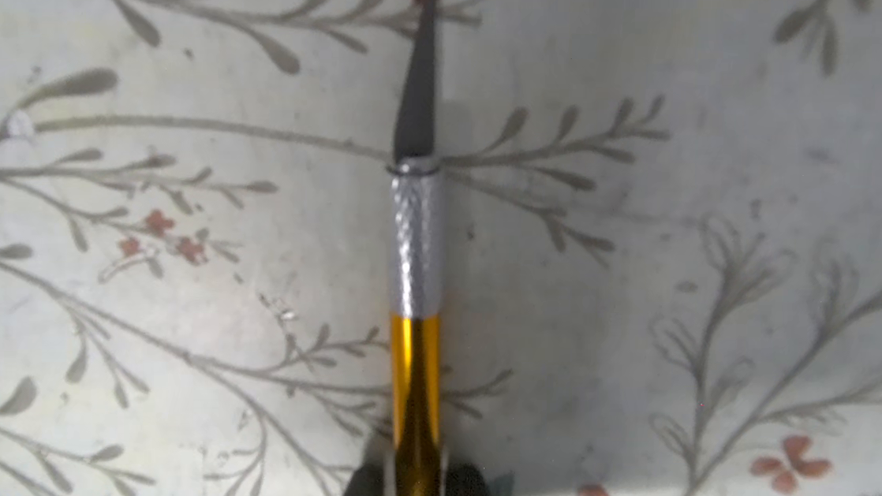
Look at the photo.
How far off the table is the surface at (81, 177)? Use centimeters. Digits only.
0.0
